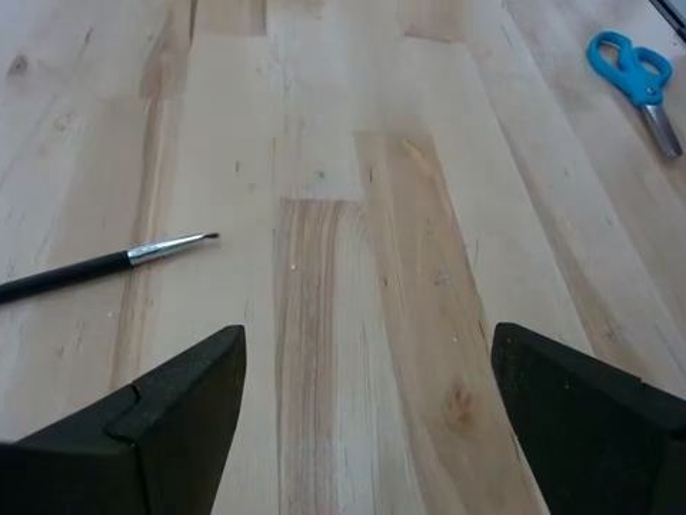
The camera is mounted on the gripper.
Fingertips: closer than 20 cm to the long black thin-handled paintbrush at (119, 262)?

Yep.

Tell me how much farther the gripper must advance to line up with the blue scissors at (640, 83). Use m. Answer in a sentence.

The along-axis distance from the fingertips to the blue scissors at (640, 83) works out to 0.216 m.

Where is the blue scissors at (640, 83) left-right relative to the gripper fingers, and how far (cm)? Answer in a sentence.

With respect to the gripper tips, the lateral displacement of the blue scissors at (640, 83) is 18.7 cm to the right.

